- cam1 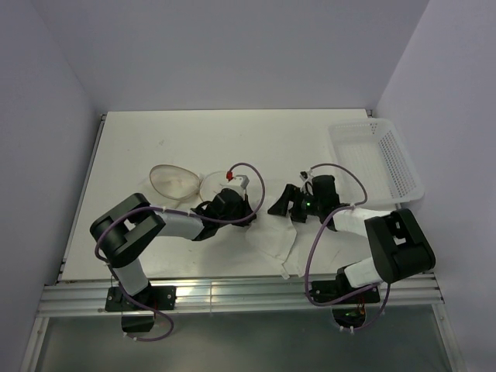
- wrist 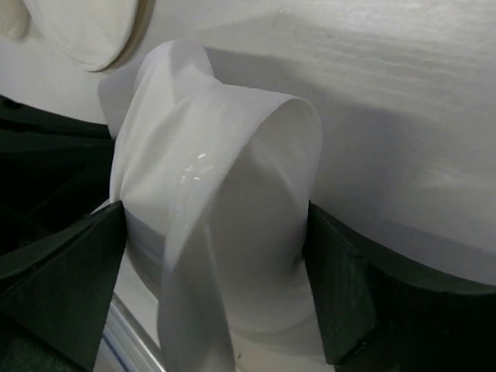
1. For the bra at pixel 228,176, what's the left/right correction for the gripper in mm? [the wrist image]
right 6 millimetres
